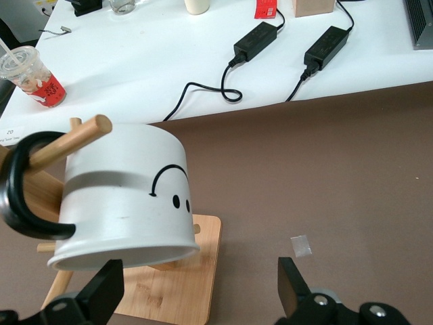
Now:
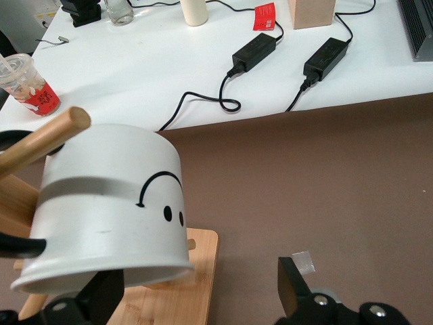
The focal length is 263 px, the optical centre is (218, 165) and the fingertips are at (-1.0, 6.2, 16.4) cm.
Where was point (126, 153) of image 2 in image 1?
[138, 149]
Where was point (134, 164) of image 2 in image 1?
[146, 159]
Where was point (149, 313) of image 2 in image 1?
[158, 291]
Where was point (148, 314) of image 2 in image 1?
[157, 292]
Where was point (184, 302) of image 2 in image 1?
[190, 281]
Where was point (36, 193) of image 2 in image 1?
[61, 185]
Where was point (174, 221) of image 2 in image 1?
[181, 208]
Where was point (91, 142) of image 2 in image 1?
[108, 140]
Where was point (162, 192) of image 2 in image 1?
[170, 183]
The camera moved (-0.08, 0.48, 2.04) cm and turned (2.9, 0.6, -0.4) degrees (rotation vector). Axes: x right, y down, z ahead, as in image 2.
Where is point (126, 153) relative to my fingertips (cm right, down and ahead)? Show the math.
Same point in image 1: (138, 149)
Lens distortion: small
With the camera's turn undone = (138, 149) rotated by (-2.9, -0.6, 0.4) degrees = (135, 162)
Parallax in x = 135 - 126 = 9 px, too small to triangulate
Estimated depth ≈ 14.8 cm
Right of the camera = (x - centre x) · depth / focal length = (126 - 218) · 14.8 / 263 = -5.2 cm
Down from the camera = (y - centre y) · depth / focal length = (153 - 165) · 14.8 / 263 = -0.7 cm
Offset = (right, down, depth) - fingertips = (-5.2, -0.7, 14.8) - (-1.0, 6.2, 16.4) = (-4.2, -6.9, -1.6) cm
Between the fingers? no
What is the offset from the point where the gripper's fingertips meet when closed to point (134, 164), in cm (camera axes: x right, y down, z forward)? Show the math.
Same point in image 1: (146, 159)
Lens distortion: small
With the camera's turn undone = (146, 159) rotated by (-2.9, -0.6, 0.4) degrees = (143, 172)
Parallax in x = 143 - 134 = 9 px, too small to triangulate
Estimated depth ≈ 14.7 cm
Right of the camera = (x - centre x) · depth / focal length = (134 - 218) · 14.7 / 263 = -4.7 cm
Down from the camera = (y - centre y) · depth / focal length = (164 - 165) · 14.7 / 263 = -0.1 cm
Offset = (right, down, depth) - fingertips = (-4.7, -0.1, 14.7) - (-1.0, 6.2, 16.4) = (-3.7, -6.3, -1.7) cm
Between the fingers? no
